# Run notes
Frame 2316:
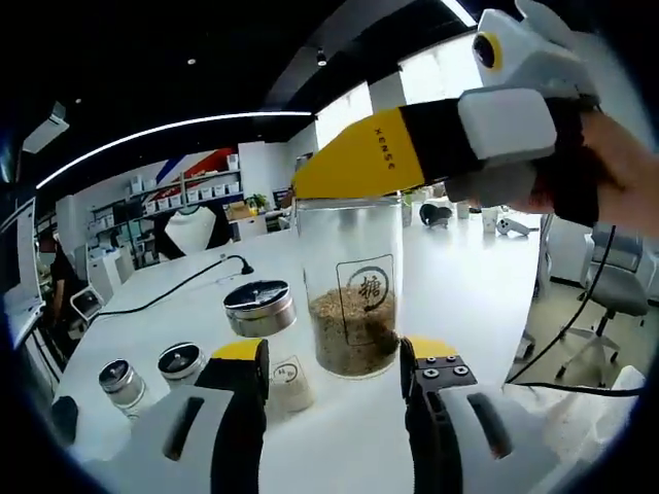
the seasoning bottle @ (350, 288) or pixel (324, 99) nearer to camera seasoning bottle @ (350, 288)
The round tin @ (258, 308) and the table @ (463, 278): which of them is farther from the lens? table
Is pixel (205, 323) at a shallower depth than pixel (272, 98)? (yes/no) yes
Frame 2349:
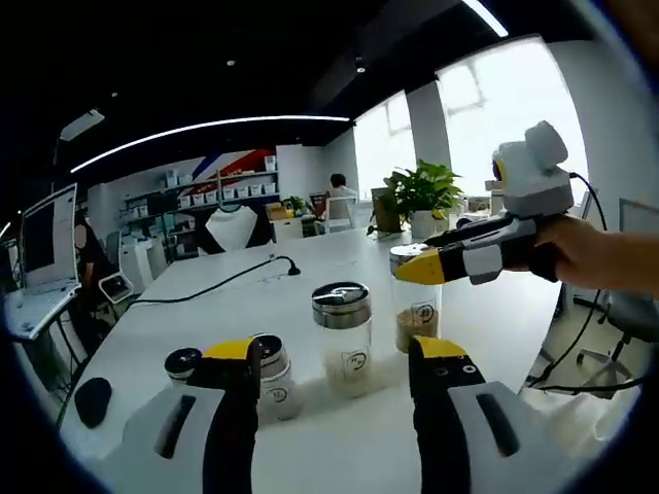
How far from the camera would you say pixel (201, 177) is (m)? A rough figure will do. 4.3
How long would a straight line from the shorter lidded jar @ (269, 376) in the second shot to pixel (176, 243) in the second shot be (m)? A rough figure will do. 5.1
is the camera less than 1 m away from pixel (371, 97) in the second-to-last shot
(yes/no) no
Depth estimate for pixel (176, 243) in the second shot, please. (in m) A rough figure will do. 3.9
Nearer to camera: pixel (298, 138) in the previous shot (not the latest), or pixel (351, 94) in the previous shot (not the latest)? pixel (351, 94) in the previous shot (not the latest)
